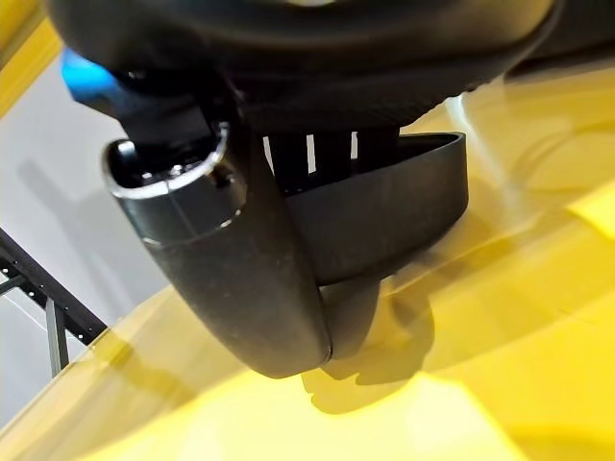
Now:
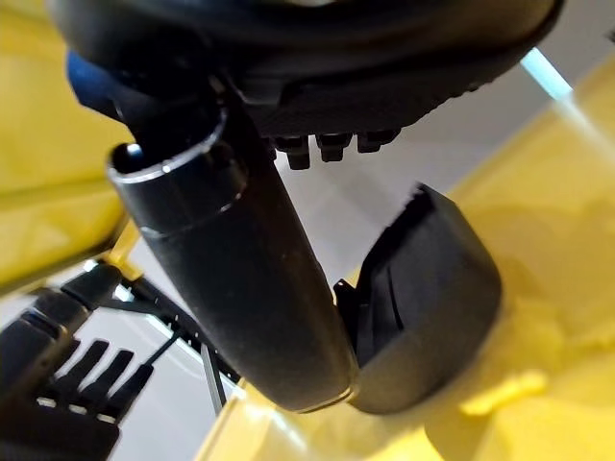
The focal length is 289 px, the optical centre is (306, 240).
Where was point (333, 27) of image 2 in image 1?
on the gripper
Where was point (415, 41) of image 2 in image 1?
on the gripper
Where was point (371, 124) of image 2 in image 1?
on the gripper
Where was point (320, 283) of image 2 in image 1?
on the gripper
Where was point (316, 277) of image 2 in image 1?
on the gripper
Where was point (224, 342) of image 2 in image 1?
on the gripper
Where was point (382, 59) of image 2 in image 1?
on the gripper
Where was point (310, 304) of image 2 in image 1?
on the gripper
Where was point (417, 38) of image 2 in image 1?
on the gripper
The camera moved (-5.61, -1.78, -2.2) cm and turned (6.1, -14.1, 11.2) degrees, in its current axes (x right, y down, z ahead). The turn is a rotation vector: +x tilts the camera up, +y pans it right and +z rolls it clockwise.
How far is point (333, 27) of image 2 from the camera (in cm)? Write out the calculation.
Same point in image 1: it moves with the camera, so can't triangulate
Depth by eye ~ 4.2 cm
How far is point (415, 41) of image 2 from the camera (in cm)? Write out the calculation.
Same point in image 1: it moves with the camera, so can't triangulate
Depth by eye ~ 4.6 cm
